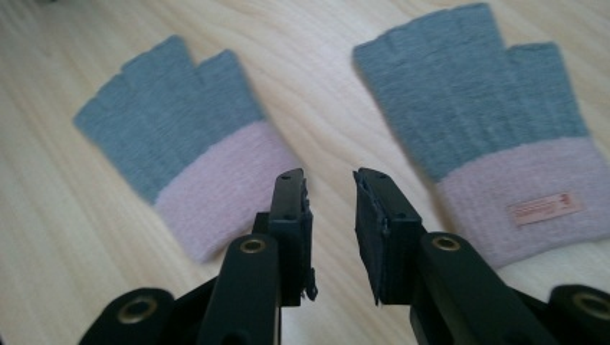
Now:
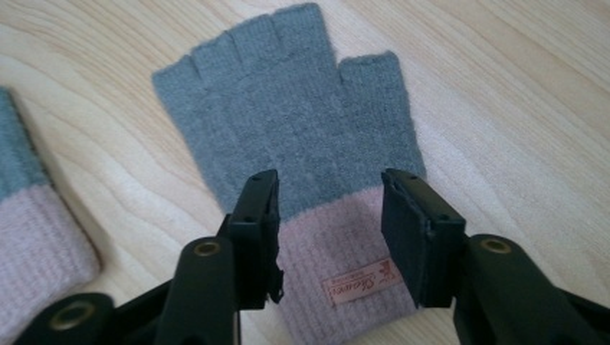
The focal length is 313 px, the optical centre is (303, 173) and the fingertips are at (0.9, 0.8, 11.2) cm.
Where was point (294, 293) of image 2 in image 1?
[482, 214]
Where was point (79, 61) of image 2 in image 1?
[288, 36]
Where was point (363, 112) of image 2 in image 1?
[533, 85]
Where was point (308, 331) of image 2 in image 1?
[496, 244]
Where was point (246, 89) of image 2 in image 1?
[434, 62]
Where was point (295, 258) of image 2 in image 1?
[484, 186]
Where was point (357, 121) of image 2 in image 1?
[529, 91]
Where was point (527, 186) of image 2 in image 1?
out of view
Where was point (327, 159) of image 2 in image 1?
[504, 117]
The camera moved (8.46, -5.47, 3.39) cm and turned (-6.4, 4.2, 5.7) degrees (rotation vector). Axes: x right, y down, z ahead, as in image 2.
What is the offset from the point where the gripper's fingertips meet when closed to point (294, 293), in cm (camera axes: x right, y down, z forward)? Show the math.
In image 1: (482, 214)
Lens distortion: small
Without the rotation = (482, 214) rotated by (6.4, -4.2, -5.7) degrees = (453, 162)
Disparity in x = 453 - 294 = 159 px
Pixels from centre = 453 - 303 = 150 px
Depth = (focal length × move right - pixels from centre × move ahead) / disparity = (313 × 8.46 - 150 × 3.39) / 159 = (2647.98 - 508.5) / 159 = 2139.48 / 159 = 13.5 cm
Right of the camera = (x - centre x) × depth / focal length = (294 - 303) × 13.5 / 313 = -0.4 cm
Down from the camera = (y - centre y) × depth / focal length = (293 - 173) × 13.5 / 313 = 5.2 cm
From the fingertips = (right, down, depth) - fingertips = (-0.4, 5.2, 13.5) - (0.9, 0.8, 11.2) = (-1.3, 4.4, 2.3) cm
Between the fingers? no
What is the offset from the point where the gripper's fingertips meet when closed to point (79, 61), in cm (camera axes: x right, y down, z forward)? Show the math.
In image 1: (288, 36)
Lens distortion: small
Without the rotation = (288, 36) rotated by (6.4, -4.2, -5.7) degrees = (247, -6)
Disparity in x = 247 - 79 = 168 px
Pixels from centre = 247 - 303 = -56 px
Depth = (focal length × move right - pixels from centre × move ahead) / disparity = (313 × 8.46 - (-56) × 3.39) / 168 = (2647.98 - (-189.84)) / 168 = 2837.82 / 168 = 16.9 cm
Right of the camera = (x - centre x) × depth / focal length = (79 - 303) × 16.9 / 313 = -12.1 cm
Down from the camera = (y - centre y) × depth / focal length = (61 - 173) × 16.9 / 313 = -6.0 cm
From the fingertips = (right, down, depth) - fingertips = (-12.1, -6.0, 16.9) - (0.9, 0.8, 11.2) = (-13.0, -6.8, 5.7) cm
Between the fingers? no
